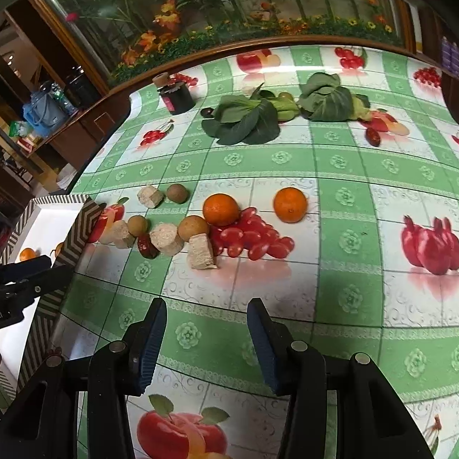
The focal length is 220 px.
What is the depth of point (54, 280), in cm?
14.9
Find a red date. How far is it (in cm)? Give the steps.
Location: (147, 246)
Edge pixels: (140, 236), (153, 258)
Span in pixels = sqrt((153 - 140)^2 + (258 - 236)^2) = 26 px
Real span: about 2.7 cm
Depth = focal length * real span / span in pixels = 220 * 2.7 / 26 = 22.8 cm
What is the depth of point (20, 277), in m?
0.171
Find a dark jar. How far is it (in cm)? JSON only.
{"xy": [175, 96], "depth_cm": 34.5}
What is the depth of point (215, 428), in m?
0.125
